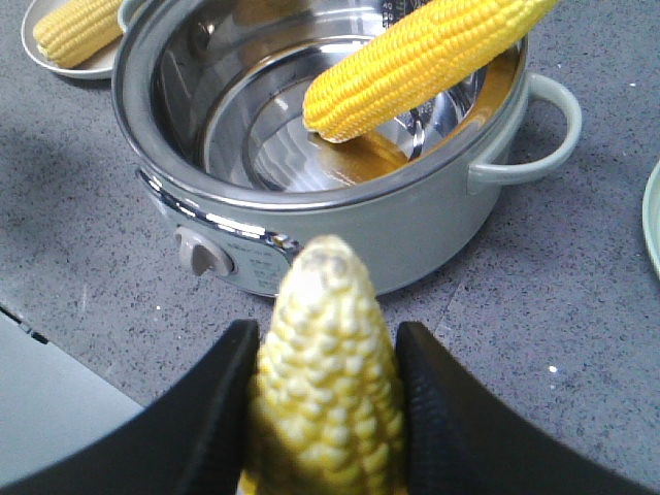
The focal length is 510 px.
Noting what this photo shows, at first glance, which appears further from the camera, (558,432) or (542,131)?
(542,131)

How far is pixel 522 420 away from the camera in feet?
0.257

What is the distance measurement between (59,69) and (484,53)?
40.4 centimetres

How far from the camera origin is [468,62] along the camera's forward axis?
268 mm

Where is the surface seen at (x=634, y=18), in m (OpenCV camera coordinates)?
(0.268, -0.184, 0.445)

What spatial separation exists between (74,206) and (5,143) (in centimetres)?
11.9

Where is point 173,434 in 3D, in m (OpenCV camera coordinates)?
(-0.021, 0.029, 0.071)

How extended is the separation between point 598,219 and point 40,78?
529mm

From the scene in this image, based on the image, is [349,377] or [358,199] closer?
[349,377]

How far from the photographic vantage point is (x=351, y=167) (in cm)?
37.0

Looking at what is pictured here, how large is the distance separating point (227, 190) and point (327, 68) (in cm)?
19.7

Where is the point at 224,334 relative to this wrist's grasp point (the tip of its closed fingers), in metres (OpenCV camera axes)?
(-0.022, -0.008, -0.014)

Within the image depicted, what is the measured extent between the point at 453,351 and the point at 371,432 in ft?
0.827

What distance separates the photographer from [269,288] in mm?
296

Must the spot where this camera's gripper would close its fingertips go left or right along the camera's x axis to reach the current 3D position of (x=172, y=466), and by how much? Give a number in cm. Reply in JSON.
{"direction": "left", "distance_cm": 1.9}

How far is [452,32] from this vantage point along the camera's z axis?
0.258 m

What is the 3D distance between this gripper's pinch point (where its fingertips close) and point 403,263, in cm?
18.3

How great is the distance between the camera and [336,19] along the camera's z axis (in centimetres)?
39.3

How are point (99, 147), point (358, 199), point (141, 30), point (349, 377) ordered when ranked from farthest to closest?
point (99, 147) > point (141, 30) > point (358, 199) > point (349, 377)

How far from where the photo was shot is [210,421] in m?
0.076

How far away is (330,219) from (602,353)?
0.648 feet

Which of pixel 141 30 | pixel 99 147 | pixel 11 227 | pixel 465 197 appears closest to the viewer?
pixel 465 197

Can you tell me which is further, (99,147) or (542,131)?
(99,147)

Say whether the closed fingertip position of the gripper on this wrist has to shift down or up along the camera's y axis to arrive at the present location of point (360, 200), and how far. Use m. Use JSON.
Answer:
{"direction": "up", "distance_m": 0.044}

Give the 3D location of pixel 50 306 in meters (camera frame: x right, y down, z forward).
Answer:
(-0.210, 0.059, 0.386)

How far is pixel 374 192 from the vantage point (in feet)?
0.795

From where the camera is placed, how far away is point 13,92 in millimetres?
516
